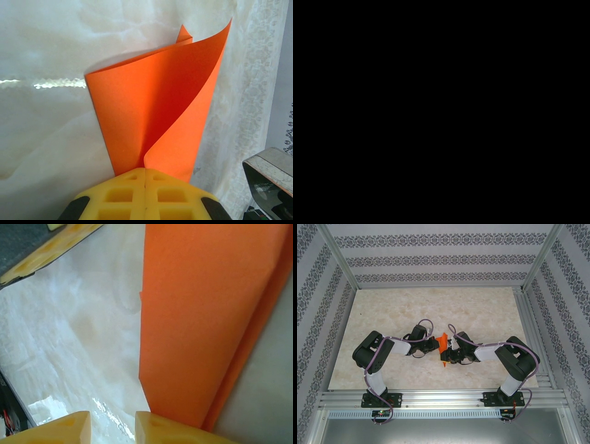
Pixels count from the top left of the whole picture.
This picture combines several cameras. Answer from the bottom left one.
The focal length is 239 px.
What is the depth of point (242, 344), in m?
0.063
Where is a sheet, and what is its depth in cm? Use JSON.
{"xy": [203, 293], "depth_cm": 6.7}
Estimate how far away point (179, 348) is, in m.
0.076
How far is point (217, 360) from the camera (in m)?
0.069
